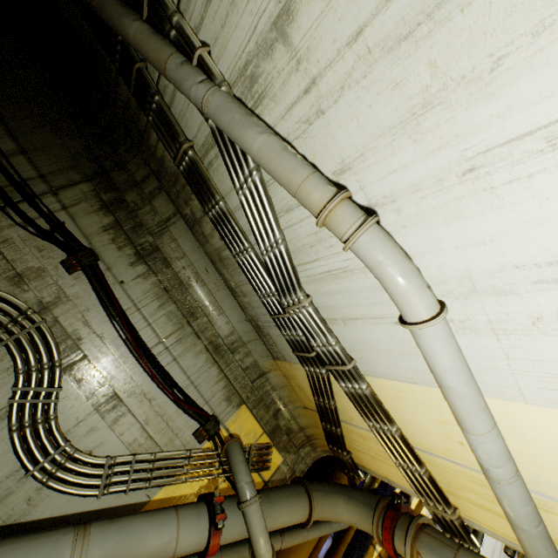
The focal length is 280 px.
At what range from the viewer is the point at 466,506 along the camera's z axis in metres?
3.12

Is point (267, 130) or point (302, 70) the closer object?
point (302, 70)

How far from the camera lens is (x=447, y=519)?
3.27 metres

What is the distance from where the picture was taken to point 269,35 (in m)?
1.80

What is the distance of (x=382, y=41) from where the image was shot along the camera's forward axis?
4.68 feet

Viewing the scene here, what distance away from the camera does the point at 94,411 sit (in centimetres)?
357

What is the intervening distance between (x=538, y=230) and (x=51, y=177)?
4.99 metres

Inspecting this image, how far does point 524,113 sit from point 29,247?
15.5 feet

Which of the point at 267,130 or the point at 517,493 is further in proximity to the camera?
the point at 517,493

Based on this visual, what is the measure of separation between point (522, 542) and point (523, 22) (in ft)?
12.0

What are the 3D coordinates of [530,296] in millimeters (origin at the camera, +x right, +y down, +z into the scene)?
(1432, 102, 1588)

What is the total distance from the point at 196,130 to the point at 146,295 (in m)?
2.43

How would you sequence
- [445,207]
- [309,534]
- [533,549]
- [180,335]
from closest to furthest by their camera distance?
1. [445,207]
2. [533,549]
3. [180,335]
4. [309,534]

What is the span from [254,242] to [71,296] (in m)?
2.51

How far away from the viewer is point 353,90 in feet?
5.38

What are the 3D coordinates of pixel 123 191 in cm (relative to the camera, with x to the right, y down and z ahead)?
(-230, -129, 412)

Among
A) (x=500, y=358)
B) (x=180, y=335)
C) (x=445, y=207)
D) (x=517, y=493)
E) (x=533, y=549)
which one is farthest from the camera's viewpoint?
(x=180, y=335)

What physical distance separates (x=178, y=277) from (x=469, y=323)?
382 centimetres

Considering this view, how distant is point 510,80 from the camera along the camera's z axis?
3.93 feet

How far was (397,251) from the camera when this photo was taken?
1822mm

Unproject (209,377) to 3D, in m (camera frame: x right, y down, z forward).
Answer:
(-1.10, 1.57, 4.43)

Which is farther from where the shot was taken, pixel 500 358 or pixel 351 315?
pixel 351 315

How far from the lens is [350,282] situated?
250 centimetres
